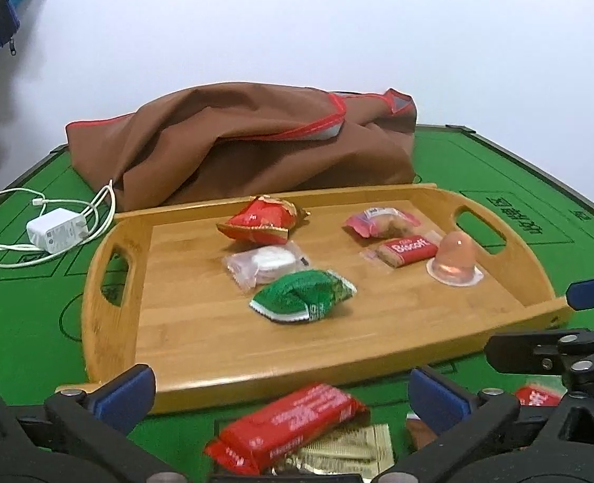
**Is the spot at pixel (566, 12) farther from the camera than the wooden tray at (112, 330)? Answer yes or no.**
Yes.

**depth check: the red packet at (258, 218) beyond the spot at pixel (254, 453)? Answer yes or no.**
Yes.

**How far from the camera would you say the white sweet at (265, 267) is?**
About 29.6 centimeters.

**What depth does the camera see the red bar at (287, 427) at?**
Depth: 17.0 centimeters.

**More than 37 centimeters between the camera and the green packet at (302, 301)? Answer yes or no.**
No.

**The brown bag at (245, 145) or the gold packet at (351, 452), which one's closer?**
The closer one is the gold packet.

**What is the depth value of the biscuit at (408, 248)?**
The biscuit at (408, 248) sits about 34.0 centimeters away.

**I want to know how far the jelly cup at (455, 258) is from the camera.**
It's about 30.7 centimeters away.

